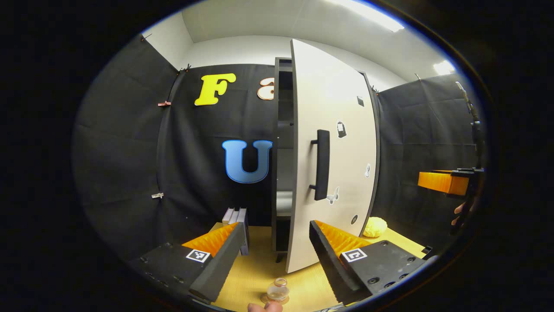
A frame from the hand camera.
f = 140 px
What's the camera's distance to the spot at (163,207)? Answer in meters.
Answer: ~0.681 m
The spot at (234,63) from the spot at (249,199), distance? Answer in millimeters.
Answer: ~1212 mm
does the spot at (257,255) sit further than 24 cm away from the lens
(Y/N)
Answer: Y
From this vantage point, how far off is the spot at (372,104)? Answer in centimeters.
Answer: ~39.3 cm
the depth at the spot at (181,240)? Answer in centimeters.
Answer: ~75.9 cm
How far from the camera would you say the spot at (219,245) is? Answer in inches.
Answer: ~3.4 in
